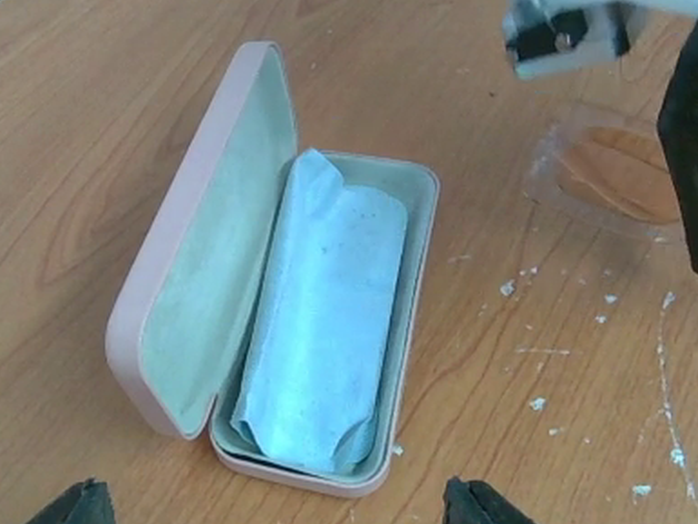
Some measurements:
depth at the spot at pixel 570,479 ... 27 centimeters
the spot at pixel 546,213 / the spot at pixel 325,267 distance ... 11 centimeters
the spot at pixel 33,57/the spot at pixel 524,329 farther from lens ... the spot at pixel 33,57
the spot at pixel 570,479 to the spot at pixel 524,329 straight line ... 7 centimeters
